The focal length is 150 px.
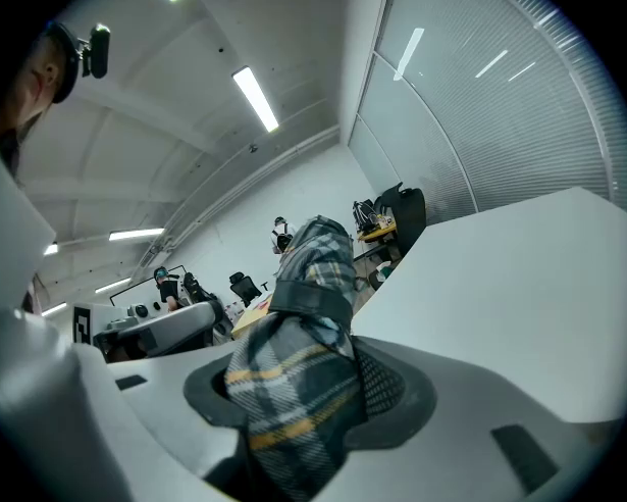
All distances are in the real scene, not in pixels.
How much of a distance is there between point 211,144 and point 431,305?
3.775 metres

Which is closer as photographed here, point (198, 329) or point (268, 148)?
point (198, 329)

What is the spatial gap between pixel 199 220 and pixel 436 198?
170.80 inches

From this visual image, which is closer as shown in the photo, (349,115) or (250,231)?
(349,115)

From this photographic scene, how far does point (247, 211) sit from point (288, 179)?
1.213m

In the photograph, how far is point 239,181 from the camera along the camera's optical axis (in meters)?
3.214

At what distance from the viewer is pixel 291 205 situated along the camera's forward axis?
3.306 metres

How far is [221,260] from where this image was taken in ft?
11.997

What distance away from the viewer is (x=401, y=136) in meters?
1.375

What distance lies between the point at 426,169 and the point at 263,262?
135.18 inches

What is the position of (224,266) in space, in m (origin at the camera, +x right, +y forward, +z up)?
(-2.303, 3.666, -0.397)

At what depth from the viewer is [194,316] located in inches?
4.47

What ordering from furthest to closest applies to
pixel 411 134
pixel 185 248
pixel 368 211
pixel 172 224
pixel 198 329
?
pixel 185 248 → pixel 172 224 → pixel 368 211 → pixel 411 134 → pixel 198 329

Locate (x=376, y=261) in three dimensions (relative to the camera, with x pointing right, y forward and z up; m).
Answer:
(1.139, 2.662, -0.188)

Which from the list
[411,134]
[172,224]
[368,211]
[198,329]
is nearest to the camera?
[198,329]

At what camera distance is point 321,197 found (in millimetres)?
3207

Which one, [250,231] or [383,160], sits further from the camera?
[250,231]

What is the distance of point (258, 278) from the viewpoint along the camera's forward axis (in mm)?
3592

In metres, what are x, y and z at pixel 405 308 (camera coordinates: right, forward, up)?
(0.264, 0.389, -0.163)

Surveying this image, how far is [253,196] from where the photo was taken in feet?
11.061

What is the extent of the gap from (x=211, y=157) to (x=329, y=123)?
2590mm

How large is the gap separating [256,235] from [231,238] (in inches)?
27.10

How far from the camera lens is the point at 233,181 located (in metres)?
3.195
